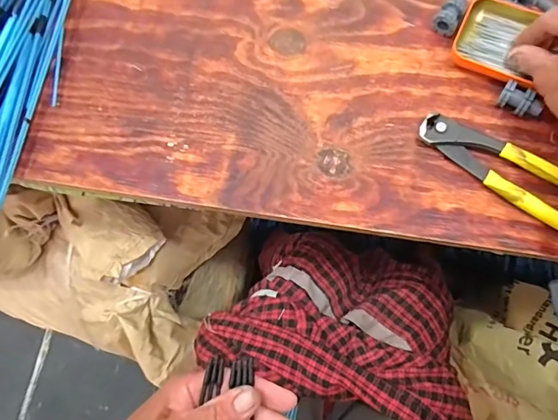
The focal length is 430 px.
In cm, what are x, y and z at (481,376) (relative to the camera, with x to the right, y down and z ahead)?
(38.0, 31.1, 76.8)

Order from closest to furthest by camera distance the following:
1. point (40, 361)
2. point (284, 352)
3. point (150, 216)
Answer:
1. point (284, 352)
2. point (150, 216)
3. point (40, 361)

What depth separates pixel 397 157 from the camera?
0.384 meters

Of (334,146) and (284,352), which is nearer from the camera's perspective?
(334,146)

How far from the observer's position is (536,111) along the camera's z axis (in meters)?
0.365

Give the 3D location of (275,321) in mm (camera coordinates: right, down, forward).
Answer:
(-3, 141, 541)

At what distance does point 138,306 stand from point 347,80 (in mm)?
600

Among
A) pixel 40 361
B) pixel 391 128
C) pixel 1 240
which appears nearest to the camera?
pixel 391 128

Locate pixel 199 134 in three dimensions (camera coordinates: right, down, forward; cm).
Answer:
(-7.3, -7.1, 41.7)

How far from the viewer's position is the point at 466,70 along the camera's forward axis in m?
0.403

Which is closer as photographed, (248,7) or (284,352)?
(248,7)

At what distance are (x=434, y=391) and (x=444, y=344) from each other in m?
0.071

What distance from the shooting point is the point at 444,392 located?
49.7 centimetres

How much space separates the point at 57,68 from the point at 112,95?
7.0 cm

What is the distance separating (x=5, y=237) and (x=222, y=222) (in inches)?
14.14

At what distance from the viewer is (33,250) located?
0.845m

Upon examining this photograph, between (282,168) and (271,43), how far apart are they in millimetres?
139

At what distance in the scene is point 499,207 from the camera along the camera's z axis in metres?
0.360

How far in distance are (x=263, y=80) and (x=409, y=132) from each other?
0.150 metres

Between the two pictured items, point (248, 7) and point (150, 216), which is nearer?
point (248, 7)

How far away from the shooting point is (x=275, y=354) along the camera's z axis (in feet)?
1.677

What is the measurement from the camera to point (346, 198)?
377mm

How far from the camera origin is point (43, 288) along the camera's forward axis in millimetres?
925
